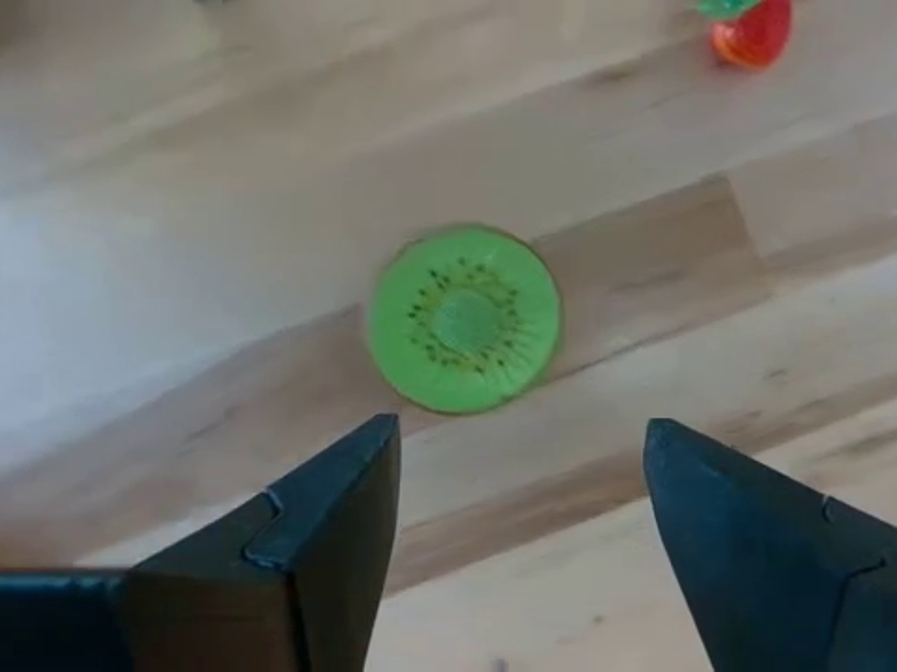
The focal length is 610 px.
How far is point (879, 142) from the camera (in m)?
0.196
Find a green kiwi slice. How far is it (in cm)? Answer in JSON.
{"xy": [462, 344], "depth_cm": 15.3}
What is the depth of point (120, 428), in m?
0.178
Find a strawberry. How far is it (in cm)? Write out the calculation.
Location: (752, 28)
Edges: (711, 34), (789, 34)
Size in the image = 789 - 711 = 78 px
Actual size ≈ 2.3 cm
Depth = focal length × actual size / size in the image = 610 × 2.3 / 78 = 18.0 cm
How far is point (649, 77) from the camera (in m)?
0.192
